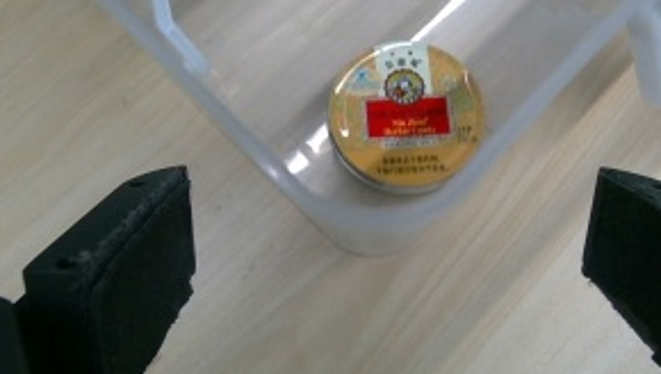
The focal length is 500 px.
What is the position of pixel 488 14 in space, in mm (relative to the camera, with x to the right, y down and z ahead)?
(85, -92, 258)

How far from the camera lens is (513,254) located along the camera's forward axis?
0.736 ft

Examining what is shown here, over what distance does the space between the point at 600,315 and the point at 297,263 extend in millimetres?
136

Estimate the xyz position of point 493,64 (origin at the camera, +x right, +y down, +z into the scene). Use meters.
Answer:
(0.084, -0.063, 0.250)

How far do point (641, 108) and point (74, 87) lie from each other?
0.292 meters

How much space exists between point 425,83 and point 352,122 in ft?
0.123

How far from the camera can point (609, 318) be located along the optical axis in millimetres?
214

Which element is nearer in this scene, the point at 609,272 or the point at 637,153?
the point at 609,272

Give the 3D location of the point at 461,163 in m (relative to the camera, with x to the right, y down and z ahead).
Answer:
(0.057, -0.011, 0.212)

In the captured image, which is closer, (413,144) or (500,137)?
(413,144)

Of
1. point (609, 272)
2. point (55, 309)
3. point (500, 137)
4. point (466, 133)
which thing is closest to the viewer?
point (55, 309)

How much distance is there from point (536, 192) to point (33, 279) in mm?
215

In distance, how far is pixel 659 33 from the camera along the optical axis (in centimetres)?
16.0

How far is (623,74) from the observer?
0.802ft

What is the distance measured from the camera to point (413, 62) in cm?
22.2

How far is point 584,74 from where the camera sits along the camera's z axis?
24.6cm

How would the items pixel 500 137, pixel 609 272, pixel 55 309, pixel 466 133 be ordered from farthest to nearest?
pixel 500 137 → pixel 466 133 → pixel 609 272 → pixel 55 309

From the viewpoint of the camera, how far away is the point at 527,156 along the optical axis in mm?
236

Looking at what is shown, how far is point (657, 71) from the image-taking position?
0.174m

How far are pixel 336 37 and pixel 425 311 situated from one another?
0.477 feet

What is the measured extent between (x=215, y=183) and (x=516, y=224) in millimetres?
144

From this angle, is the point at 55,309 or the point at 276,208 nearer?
the point at 55,309

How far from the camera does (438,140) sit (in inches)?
8.43
